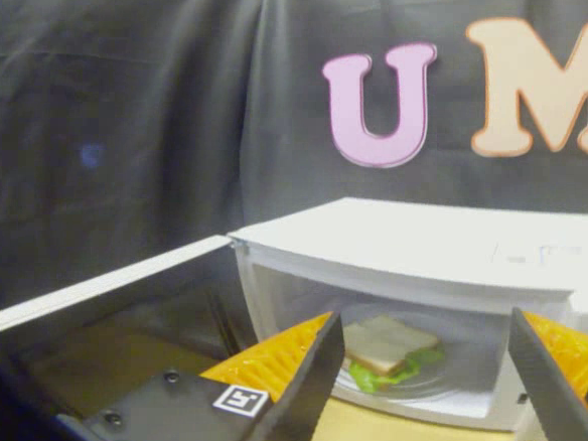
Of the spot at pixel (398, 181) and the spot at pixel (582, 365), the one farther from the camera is the spot at pixel (398, 181).
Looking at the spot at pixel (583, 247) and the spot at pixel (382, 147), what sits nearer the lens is the spot at pixel (583, 247).
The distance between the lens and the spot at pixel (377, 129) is 67.4 centimetres.
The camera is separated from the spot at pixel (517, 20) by 41.2 centimetres.
